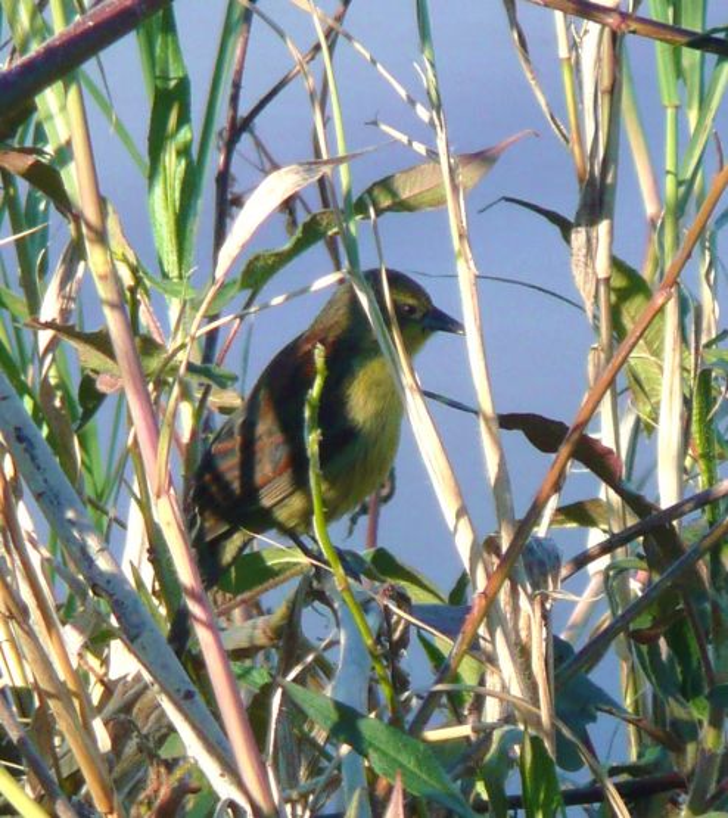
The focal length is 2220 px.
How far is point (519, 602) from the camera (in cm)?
82.1
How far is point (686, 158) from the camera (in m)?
0.94
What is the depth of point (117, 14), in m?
0.76
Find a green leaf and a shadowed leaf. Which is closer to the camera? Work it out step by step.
Green leaf: at (380, 199), depth ~ 93.1 cm
Shadowed leaf: at (382, 747), depth ~ 78.1 cm
Comparison: 78.1 < 93.1
Answer: shadowed leaf
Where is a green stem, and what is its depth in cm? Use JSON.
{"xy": [324, 532], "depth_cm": 79.6}
